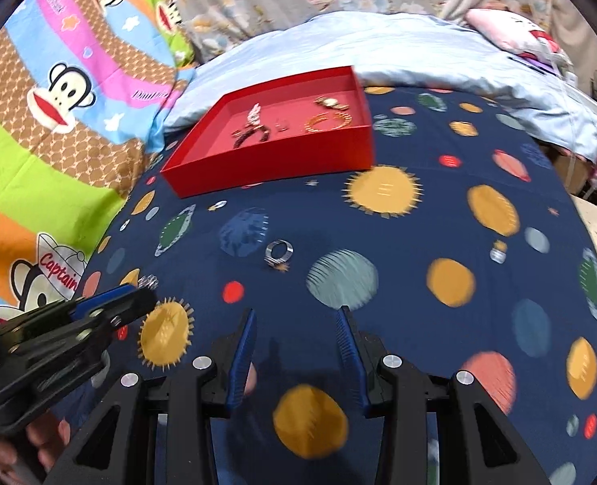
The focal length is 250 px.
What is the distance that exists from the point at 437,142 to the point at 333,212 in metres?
0.159

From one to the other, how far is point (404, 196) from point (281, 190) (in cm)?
11.9

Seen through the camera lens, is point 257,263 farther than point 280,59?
No

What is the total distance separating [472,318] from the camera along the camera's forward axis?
0.132m

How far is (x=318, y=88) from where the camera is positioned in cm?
37.3

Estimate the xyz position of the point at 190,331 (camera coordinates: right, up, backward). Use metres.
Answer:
(-0.090, -0.073, -0.184)

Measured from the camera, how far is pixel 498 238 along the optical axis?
157 millimetres

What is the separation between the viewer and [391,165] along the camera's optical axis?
233 millimetres

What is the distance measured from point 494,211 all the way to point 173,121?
1.886 feet

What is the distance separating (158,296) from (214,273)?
6.9 cm

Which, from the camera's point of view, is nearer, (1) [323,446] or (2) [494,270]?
(1) [323,446]

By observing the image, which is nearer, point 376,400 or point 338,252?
point 376,400

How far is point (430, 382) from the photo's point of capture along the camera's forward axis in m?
0.067

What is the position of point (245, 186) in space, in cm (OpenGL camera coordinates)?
(-5.9, 6.3, -27.0)

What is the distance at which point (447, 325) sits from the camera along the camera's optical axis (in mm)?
136

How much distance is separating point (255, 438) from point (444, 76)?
541 mm

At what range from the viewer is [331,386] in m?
0.136

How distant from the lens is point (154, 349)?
0.595 ft

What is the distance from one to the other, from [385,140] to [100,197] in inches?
18.25

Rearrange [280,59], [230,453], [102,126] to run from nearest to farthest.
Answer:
1. [230,453]
2. [102,126]
3. [280,59]

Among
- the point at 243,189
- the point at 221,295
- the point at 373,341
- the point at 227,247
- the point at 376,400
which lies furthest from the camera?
the point at 243,189

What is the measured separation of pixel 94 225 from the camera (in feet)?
1.071

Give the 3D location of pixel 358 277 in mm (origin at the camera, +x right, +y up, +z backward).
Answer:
(43, -25, -175)
